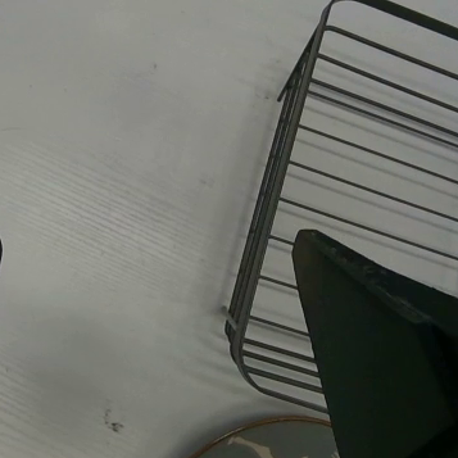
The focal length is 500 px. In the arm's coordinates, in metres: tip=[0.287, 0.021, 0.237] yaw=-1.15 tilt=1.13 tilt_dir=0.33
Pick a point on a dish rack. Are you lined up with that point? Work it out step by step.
Dish rack: pixel (425, 146)
Where the gripper would land, going straight down: (99, 274)
Gap right in the image: about 0.272 m
Gap up in the image: about 0.109 m
Image right, in the arm's axes = (cos(yaw), sin(yaw)) = (cos(-1.15), sin(-1.15)) = (0.408, -0.913)
Image up, in the arm's axes = (-sin(yaw), cos(yaw)) = (0.913, 0.408)
Move = gap right * image right + gap up * image up = 0.272 * (0.408, -0.913) + 0.109 * (0.913, 0.408) = (0.210, -0.204) m
Target = tip + move = (0.287, 0.021) + (0.210, -0.204) = (0.497, -0.183) m
Length of the move = sqrt(0.210^2 + (-0.204)^2) = 0.293 m
Lined up (within 0.02 m)? 0.293 >= 0.02, so no
